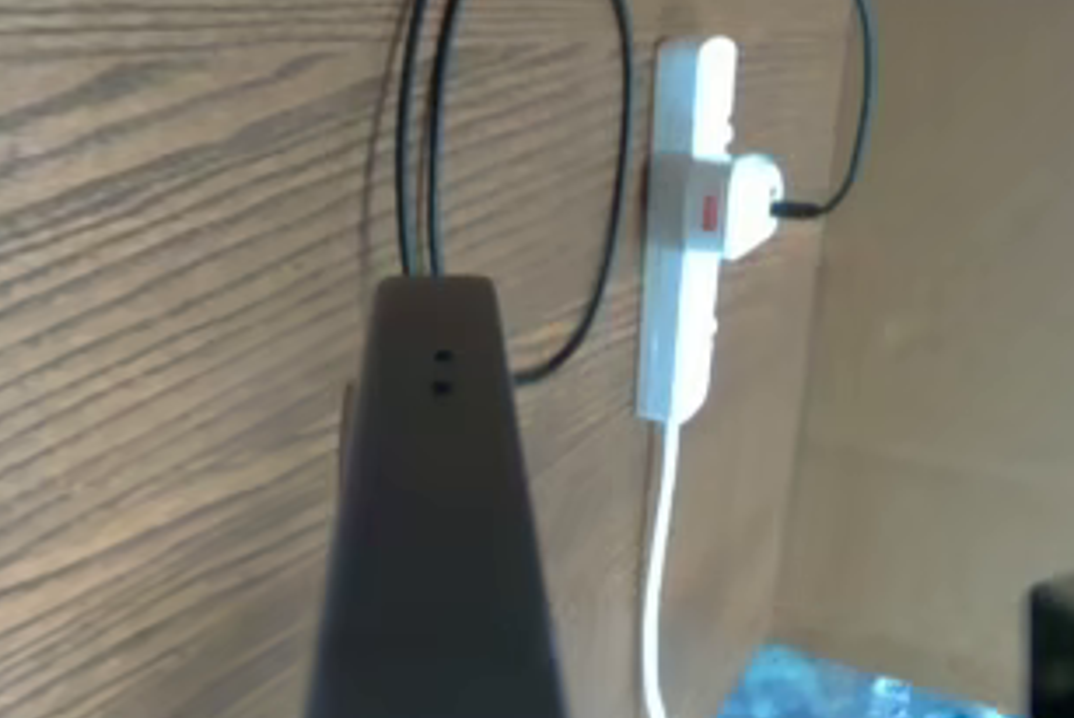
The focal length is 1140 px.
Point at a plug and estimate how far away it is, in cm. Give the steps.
Position in the image: (711, 187)
Edges: (700, 403), (725, 40)
Size in pixels = sqrt((725 - 700)**2 + (403 - 40)**2) = 364 px
True size ~ 20.0 cm
Depth = focal length * true size / size in pixels = 1140 * 20.0 / 364 = 62.6 cm
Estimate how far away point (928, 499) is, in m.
0.960
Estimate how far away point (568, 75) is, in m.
0.497
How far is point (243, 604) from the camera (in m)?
0.374
